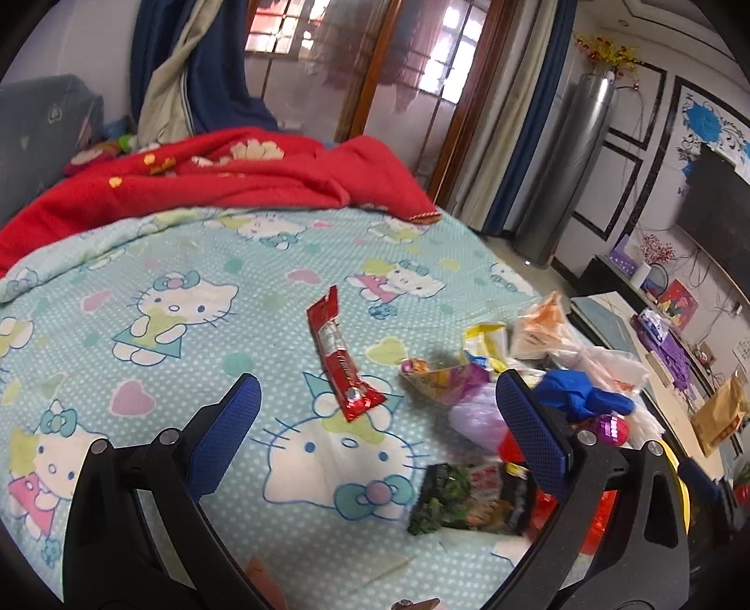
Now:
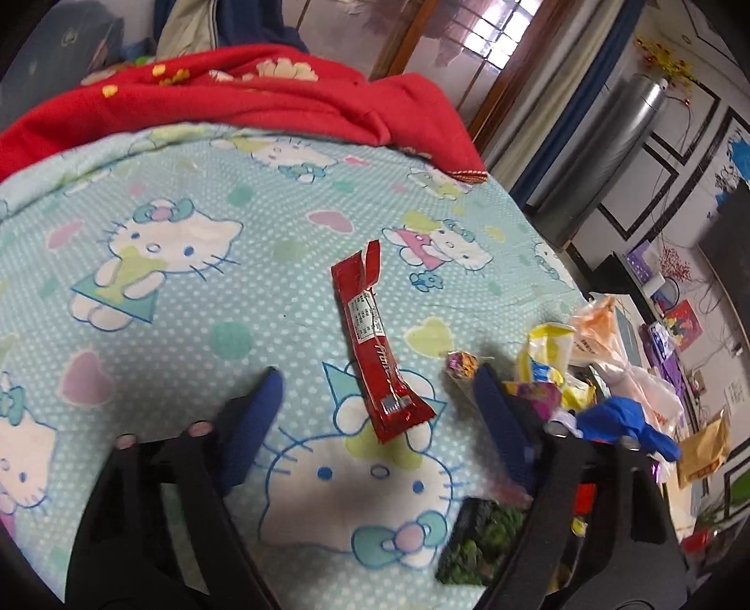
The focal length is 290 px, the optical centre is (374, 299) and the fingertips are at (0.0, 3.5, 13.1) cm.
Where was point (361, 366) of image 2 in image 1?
[330, 373]
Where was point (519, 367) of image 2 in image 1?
[460, 362]
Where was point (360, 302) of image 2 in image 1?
[325, 329]
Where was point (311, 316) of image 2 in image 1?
[292, 344]
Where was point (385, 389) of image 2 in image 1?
[346, 384]
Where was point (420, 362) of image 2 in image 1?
[379, 369]
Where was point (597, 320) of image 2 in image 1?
[545, 316]
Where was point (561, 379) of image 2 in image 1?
[503, 366]
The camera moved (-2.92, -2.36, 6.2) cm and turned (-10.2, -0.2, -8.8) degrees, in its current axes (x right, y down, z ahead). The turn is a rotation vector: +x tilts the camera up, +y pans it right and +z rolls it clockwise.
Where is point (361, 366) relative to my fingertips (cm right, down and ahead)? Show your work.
Match in image 1: (330, 373)
Lens distortion: small
With the camera's turn undone = (330, 373) rotated by (10.2, 0.2, 8.8) degrees = (326, 313)
Parallax in y = 313 - 366 = -53 px
Pixels from centre = 313 - 299 = 14 px
Depth = (focal length · move down - pixels from centre · move ahead) / parallax = (290 · (-2.36) - 14 · 6.2) / (-53) = (-684.4 - 86.8) / (-53) = -771.2 / (-53) = 14.6 cm
Right of the camera = (x - centre x) · depth / focal length = (361 - 374) · 14.6 / 290 = -0.7 cm
Down from the camera = (y - centre y) · depth / focal length = (366 - 299) · 14.6 / 290 = 3.4 cm
Offset = (right, down, depth) - fingertips = (-0.7, 3.4, 14.6) - (0.0, 3.5, 13.1) = (-0.7, -0.1, 1.5) cm
If I closed now, would that point be between the fingertips? maybe
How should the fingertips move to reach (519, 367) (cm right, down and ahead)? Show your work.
Match in image 1: (460, 362)
Lens distortion: too large to triangulate
Depth ≈ 16.7 cm
Right of the camera ≈ 9.4 cm
Down from the camera ≈ 4.4 cm
Offset = (right, down, depth) - fingertips = (9.4, 4.4, 16.7) - (0.0, 3.5, 13.1) = (9.4, 0.9, 3.6) cm
If I closed now, would that point be between the fingertips? no
